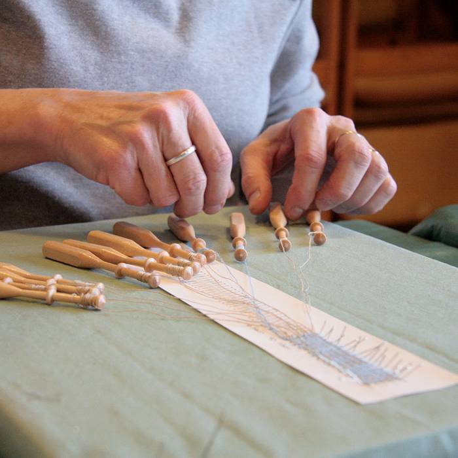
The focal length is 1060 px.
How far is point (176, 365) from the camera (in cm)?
55.5
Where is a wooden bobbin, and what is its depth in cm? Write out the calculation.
Pixel: (133, 261)
Opposite edges: (64, 241), (191, 275)
Span in the image = sqrt((191 - 64)^2 + (275 - 241)^2) = 131 px
Physical span ≈ 8.5 cm
Depth = focal length * physical span / span in the image = 1060 * 8.5 / 131 = 68.8 cm
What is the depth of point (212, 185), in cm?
75.1
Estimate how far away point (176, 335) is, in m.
0.588
